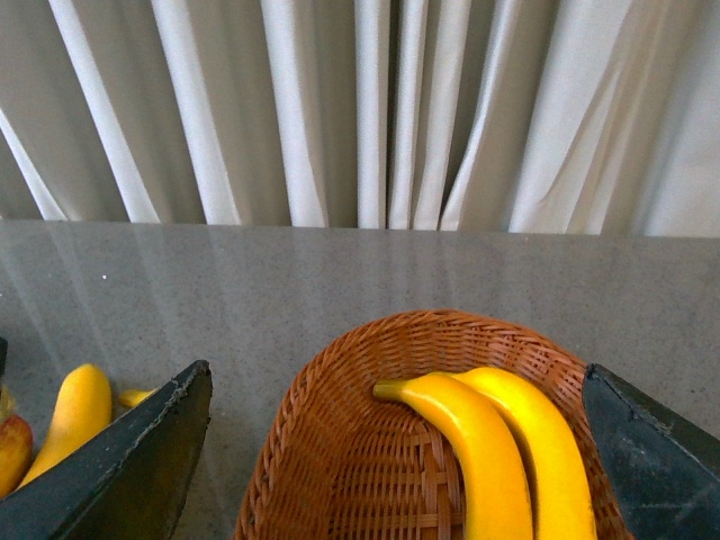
Question: How far should the hand move laterally to line up with the basket located at (351, 466)? Answer in a sentence.
Answer: It's 1.5cm left.

Question: Where along the depth axis is the basket located at (351, 466), counting from the camera? Answer in a sentence.
Answer: The depth is 32.6cm.

Question: Please tell me if, in the camera image, the end effector must shift up or down to be aimed at the basket located at (351, 466). Tell me briefly.
Answer: Down in the wrist-cam view.

